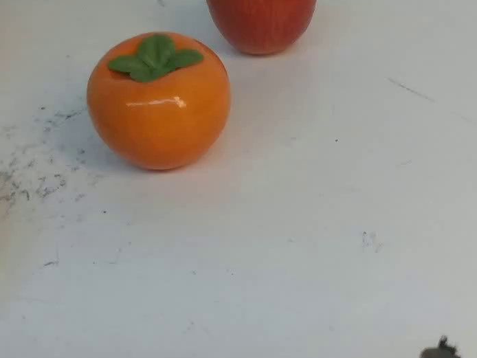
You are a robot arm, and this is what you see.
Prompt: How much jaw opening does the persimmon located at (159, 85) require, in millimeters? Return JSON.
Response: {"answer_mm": 79}

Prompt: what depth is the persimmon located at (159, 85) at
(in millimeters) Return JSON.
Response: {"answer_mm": 336}

